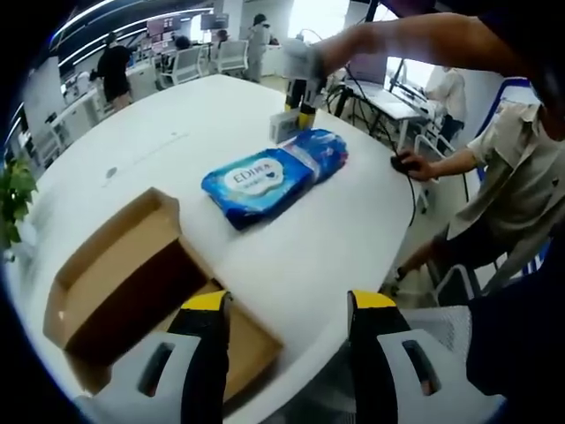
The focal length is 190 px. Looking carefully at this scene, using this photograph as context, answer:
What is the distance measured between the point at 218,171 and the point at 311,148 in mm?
185

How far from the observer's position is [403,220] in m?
0.35

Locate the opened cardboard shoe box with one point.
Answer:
(124, 283)

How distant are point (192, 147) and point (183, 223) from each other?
0.21 m

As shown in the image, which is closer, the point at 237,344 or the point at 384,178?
the point at 237,344

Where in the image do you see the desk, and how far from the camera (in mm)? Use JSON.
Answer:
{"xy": [177, 150], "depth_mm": 381}

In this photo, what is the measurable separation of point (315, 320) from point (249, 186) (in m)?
0.23

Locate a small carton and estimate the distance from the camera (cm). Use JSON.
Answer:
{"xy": [284, 125], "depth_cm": 34.8}

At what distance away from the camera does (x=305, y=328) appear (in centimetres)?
21.5

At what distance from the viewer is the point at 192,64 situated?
165.8 centimetres

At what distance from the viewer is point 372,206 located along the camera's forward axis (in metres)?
0.36

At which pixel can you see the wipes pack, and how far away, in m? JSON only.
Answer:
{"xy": [274, 175], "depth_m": 0.322}

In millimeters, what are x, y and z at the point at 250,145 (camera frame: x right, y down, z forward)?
(-94, -156, 420)

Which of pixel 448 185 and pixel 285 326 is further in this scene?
pixel 448 185

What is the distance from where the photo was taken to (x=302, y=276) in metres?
0.26

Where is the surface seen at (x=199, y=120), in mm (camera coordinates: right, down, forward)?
(-276, -275, 473)

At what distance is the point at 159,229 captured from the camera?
0.24 meters

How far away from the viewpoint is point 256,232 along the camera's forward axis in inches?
11.39

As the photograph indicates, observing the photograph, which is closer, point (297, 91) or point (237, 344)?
point (237, 344)

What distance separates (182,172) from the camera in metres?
0.34

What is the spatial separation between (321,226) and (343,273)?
8.8 cm
